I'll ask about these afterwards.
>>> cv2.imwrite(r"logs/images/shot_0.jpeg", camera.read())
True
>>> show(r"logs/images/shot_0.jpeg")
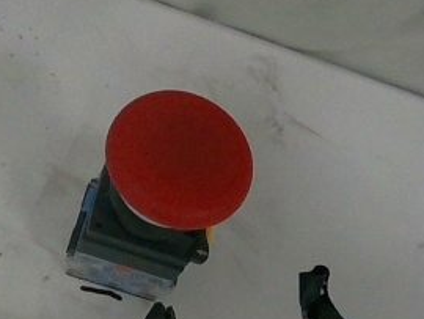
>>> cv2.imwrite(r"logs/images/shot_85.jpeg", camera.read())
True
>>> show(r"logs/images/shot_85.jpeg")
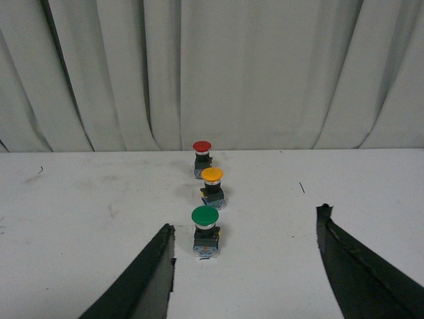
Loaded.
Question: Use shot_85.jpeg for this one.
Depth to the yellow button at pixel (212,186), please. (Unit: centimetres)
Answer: I'd estimate 47.6cm.

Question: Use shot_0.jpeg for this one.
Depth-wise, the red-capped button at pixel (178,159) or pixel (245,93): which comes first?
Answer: It looks like the red-capped button at pixel (178,159) is nearer.

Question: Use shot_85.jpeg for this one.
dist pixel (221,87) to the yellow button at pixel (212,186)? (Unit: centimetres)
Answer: About 23.6cm.

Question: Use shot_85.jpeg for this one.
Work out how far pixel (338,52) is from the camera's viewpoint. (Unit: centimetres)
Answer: It's roughly 55.8cm from the lens.

